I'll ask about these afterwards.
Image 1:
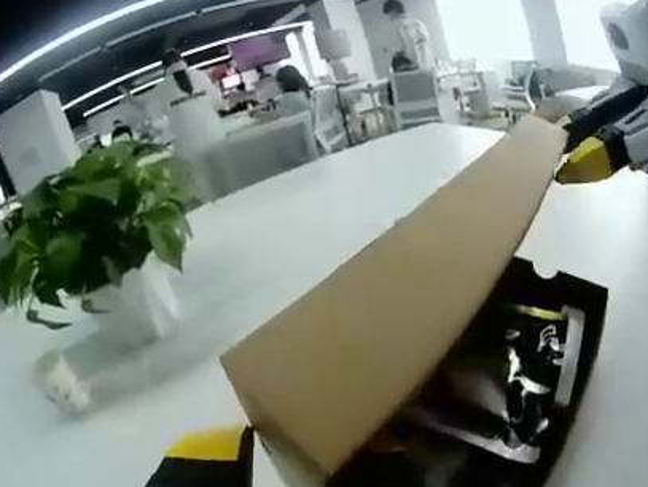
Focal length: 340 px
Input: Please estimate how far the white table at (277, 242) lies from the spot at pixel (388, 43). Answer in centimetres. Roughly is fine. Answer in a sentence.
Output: The direct distance between the white table at (277, 242) and the spot at pixel (388, 43) works out to 583 cm.
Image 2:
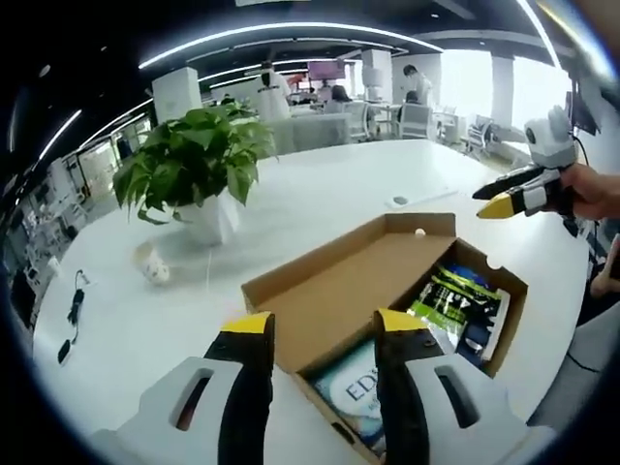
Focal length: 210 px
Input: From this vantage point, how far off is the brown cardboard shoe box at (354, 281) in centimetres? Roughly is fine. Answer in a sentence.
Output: The camera is separated from the brown cardboard shoe box at (354, 281) by 27 cm.
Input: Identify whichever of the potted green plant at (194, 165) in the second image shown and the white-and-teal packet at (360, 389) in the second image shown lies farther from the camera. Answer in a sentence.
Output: From the camera's viewpoint, the farther of the potted green plant at (194, 165) in the second image shown and the white-and-teal packet at (360, 389) in the second image shown is the potted green plant.
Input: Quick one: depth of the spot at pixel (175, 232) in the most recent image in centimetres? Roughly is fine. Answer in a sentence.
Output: The z-distance from the camera to the spot at pixel (175, 232) in the most recent image is 49 cm.
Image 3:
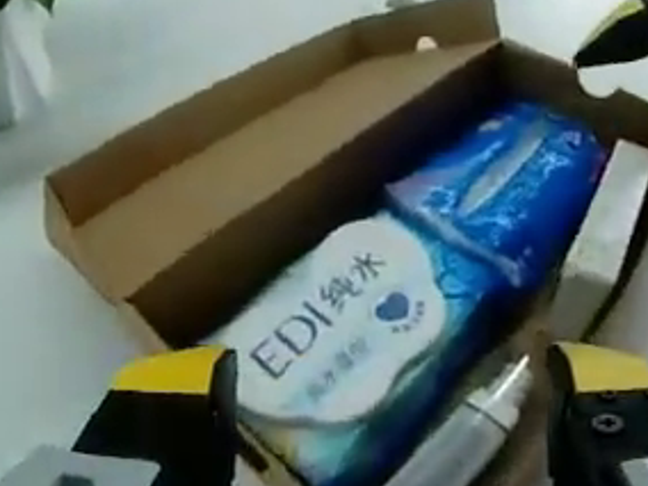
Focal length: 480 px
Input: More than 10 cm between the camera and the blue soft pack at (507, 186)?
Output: yes
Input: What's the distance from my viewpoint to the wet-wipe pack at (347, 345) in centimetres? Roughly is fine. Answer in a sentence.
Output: The wet-wipe pack at (347, 345) has a depth from the camera of 20 cm.
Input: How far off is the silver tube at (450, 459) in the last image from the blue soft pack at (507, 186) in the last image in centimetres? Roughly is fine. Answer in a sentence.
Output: The distance of the blue soft pack at (507, 186) in the last image from the silver tube at (450, 459) in the last image is about 15 cm.
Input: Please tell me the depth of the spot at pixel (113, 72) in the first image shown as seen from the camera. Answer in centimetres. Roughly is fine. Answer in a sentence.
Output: From the lens, the spot at pixel (113, 72) in the first image shown is about 470 cm away.
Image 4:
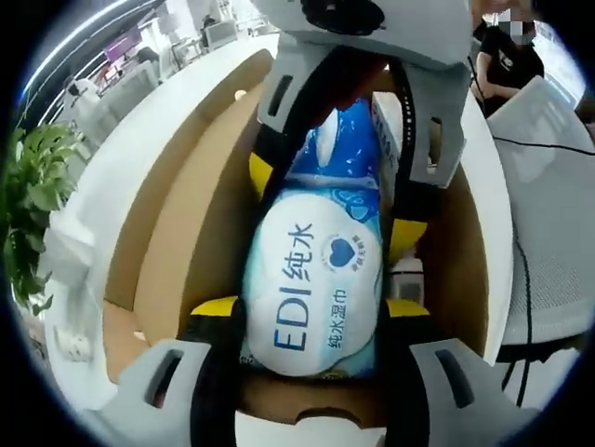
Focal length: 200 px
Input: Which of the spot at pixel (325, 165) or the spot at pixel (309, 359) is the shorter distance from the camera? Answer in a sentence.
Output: The nearer to the camera, of the spot at pixel (325, 165) and the spot at pixel (309, 359), is the spot at pixel (309, 359).
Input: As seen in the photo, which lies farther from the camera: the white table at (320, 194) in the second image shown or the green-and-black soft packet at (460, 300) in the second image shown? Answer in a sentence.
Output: Of the two, the white table at (320, 194) in the second image shown and the green-and-black soft packet at (460, 300) in the second image shown, the farther is the white table.
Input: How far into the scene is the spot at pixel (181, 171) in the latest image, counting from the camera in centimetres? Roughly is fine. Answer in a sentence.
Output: Seen from the camera, the spot at pixel (181, 171) in the latest image lies at a depth of 21 cm.
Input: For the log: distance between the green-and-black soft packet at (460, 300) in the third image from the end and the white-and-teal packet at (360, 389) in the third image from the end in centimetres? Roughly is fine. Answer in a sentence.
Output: The white-and-teal packet at (360, 389) in the third image from the end lies at a distance from the green-and-black soft packet at (460, 300) in the third image from the end of about 17 cm.
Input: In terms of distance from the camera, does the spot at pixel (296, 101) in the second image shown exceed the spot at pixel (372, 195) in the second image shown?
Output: yes
